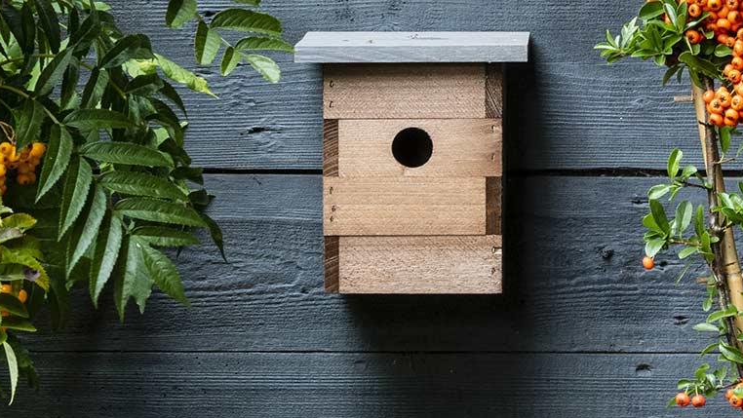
ok so the spot at (657, 368) and the spot at (103, 235), which one is further away from the camera in this shot
Tell me briefly.
Probably the spot at (657, 368).
Please tell me the depth of the spot at (560, 321) as seen from the camera. Roughly is fine. Tell me briefly.
The spot at (560, 321) sits about 5 feet away.
i need the depth for the birdhouse roof at (413, 47)
Roughly is fine. Tell me briefly.
It's roughly 5 feet from the lens.
Depth of the spot at (456, 97) from the viewer? Roughly is fine. Tell me briefly.
It's roughly 5 feet from the lens.
I'd like to know the distance between the spot at (560, 321) and the birdhouse roof at (413, 47). Roughly is fine. Tell me briefly.
approx 1 foot
